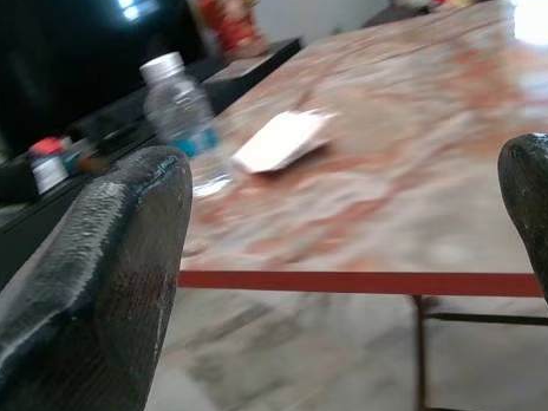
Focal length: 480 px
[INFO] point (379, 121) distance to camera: 21 inches
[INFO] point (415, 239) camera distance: 12 inches
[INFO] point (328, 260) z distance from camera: 13 inches
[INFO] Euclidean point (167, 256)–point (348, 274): 9 inches
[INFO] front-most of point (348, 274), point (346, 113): point (348, 274)
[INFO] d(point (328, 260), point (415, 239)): 2 inches
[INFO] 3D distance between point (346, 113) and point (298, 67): 14 inches
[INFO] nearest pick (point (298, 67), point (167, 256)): point (167, 256)
